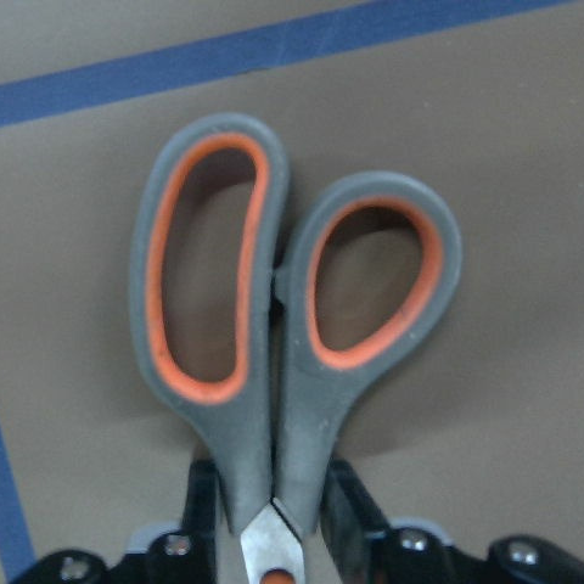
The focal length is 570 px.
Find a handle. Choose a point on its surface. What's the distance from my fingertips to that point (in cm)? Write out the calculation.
Where the fingertips would meet: at (271, 497), depth ≈ 16.0 cm
Handle: at (229, 413), depth ≈ 13.9 cm
Ahead = object depth − fingertip depth = 13.9 − 16.0 = -2.1 cm
Right of the fingertips ≈ -1.2 cm
Down from the fingertips ≈ -2.9 cm
Total distance = √(ahead² + right² + down²) = √((-2.1)² + (-1.2)² + (-2.9)²) = 3.8 cm
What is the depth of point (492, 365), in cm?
14.7
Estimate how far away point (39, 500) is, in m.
0.154
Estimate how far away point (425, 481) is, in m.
0.151
